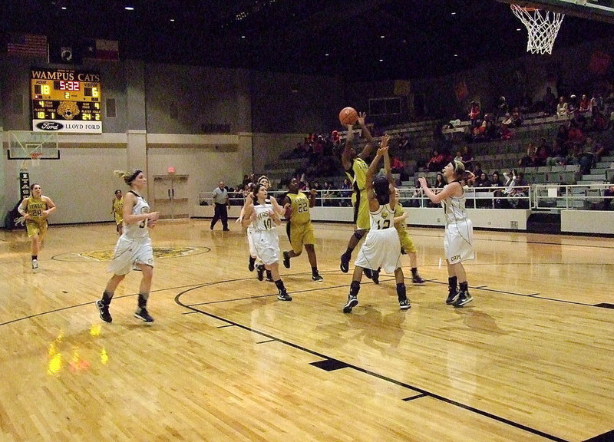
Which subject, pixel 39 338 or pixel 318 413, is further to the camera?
pixel 39 338

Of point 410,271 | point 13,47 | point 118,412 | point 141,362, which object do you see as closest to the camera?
point 118,412

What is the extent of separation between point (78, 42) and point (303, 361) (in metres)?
23.3

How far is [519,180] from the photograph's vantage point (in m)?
17.4

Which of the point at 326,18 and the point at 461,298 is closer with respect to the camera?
the point at 461,298

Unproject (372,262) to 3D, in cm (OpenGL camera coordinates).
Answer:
(69, -44, -661)

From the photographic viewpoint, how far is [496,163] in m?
20.1

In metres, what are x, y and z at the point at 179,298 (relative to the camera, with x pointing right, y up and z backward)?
(-1.66, -1.00, -8.20)

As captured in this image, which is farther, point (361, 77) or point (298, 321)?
point (361, 77)

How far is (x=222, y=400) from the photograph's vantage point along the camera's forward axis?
4.19 meters

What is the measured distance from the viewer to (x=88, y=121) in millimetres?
26031

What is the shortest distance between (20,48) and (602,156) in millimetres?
20755

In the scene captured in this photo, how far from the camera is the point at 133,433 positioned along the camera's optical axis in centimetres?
363

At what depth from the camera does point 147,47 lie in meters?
27.4

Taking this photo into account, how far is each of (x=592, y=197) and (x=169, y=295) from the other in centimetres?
1070

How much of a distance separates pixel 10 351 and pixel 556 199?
576 inches

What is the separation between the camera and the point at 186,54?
28391 mm

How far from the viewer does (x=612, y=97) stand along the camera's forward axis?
19.2 meters

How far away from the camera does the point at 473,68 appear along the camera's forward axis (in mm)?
27516

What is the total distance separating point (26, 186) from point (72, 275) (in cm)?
1571

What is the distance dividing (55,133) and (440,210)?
14.8 metres

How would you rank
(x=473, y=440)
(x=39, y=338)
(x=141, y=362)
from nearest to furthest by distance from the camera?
(x=473, y=440), (x=141, y=362), (x=39, y=338)

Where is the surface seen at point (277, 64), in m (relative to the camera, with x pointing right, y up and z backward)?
(-1.42, 7.50, -30.31)
